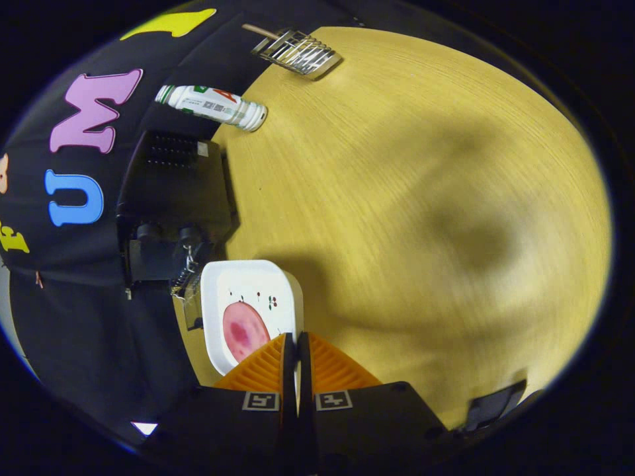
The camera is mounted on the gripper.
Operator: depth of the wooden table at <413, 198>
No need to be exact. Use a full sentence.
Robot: The camera sees the wooden table at <413, 198> at a depth of 16 cm.
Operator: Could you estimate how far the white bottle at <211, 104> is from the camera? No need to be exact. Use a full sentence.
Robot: In this image, the depth of the white bottle at <211, 104> is roughly 25 cm.
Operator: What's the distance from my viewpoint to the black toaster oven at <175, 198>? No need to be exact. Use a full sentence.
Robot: From the viewpoint of this photo, the black toaster oven at <175, 198> is 26 cm away.
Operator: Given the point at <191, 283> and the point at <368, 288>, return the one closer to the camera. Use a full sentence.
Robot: The point at <191, 283> and the point at <368, 288> differ in depth, and the closer of them is the point at <368, 288>.
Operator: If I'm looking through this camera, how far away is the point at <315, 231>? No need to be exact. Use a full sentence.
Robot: The scene depth at the point at <315, 231> is 23 cm.
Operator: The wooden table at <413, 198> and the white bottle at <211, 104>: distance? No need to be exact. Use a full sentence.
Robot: The real-world distance between the wooden table at <413, 198> and the white bottle at <211, 104> is approximately 32 cm.
